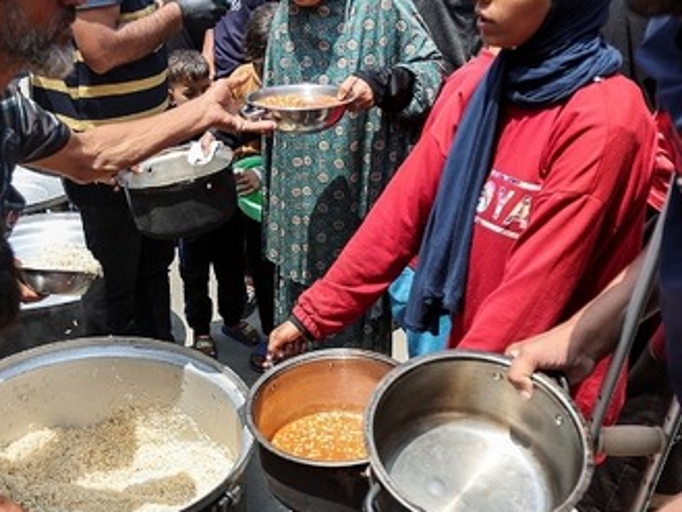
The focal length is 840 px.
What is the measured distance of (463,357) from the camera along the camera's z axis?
2095 millimetres

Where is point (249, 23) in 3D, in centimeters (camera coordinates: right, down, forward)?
(-49, -120, 440)

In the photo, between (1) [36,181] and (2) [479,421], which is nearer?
(2) [479,421]

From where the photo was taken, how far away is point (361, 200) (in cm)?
357

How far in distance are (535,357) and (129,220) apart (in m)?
2.38

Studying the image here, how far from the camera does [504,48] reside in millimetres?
2406

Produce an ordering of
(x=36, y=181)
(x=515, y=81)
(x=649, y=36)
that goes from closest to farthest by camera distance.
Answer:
(x=649, y=36)
(x=515, y=81)
(x=36, y=181)

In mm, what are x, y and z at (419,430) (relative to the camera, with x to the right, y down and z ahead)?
(188, 436, 2138)

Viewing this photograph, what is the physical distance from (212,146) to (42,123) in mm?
1320

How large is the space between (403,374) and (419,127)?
1878mm

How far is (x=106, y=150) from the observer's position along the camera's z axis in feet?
9.39

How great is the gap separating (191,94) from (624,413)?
2.69 m

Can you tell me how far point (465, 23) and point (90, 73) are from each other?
199 cm

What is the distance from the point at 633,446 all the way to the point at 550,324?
50 centimetres

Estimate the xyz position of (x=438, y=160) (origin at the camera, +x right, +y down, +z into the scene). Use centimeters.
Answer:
(28, -29, 264)

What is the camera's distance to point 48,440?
3.37m

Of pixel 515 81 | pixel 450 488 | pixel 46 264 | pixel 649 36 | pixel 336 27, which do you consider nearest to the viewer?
pixel 649 36

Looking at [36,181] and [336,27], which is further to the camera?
[36,181]

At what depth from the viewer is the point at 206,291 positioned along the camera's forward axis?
4.60 metres

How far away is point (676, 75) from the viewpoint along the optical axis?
4.40 feet

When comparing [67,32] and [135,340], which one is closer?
[67,32]

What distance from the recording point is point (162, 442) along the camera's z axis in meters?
3.44

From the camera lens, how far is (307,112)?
117 inches
